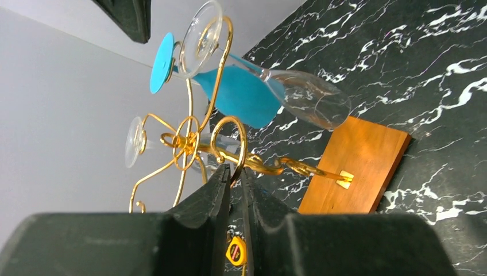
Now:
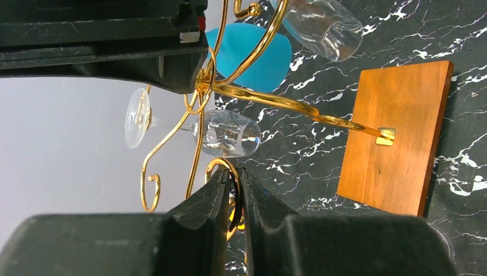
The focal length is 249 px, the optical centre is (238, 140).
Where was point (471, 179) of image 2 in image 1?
[433, 209]
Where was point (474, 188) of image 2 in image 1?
[438, 217]
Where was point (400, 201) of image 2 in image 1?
hidden
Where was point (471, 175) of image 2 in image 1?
[434, 205]
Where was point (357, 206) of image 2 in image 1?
hidden
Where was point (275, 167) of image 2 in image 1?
hidden
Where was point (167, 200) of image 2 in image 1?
hidden
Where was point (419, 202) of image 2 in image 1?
hidden
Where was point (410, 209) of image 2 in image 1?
hidden
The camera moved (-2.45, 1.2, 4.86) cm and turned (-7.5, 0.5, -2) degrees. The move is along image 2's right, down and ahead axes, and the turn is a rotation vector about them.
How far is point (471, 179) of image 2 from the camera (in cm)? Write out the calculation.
Match in image 1: (433, 209)
Lens distortion: small
Without the rotation = (433, 209) rotated by (7.5, -0.5, 2) degrees = (422, 181)
Shift in x = 422 − 471 = -49 px
Pixels from centre = 422 − 238 = 184 px
Depth = (focal length × move right − pixels from centre × move ahead) / shift = (249 × (-2.45) − 184 × 4.86) / (-49) = (-610.05 − 894.24) / (-49) = -1504.29 / (-49) = 30.7 cm
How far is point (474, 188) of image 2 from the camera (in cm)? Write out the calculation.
Match in image 1: (438, 217)
Lens distortion: small
Without the rotation = (438, 217) rotated by (7.5, -0.5, 2) degrees = (426, 189)
Shift in x = 426 − 474 = -48 px
Pixels from centre = 426 − 238 = 188 px
Depth = (focal length × move right − pixels from centre × move ahead) / shift = (249 × (-2.45) − 188 × 4.86) / (-48) = (-610.05 − 913.68) / (-48) = -1523.73 / (-48) = 31.7 cm
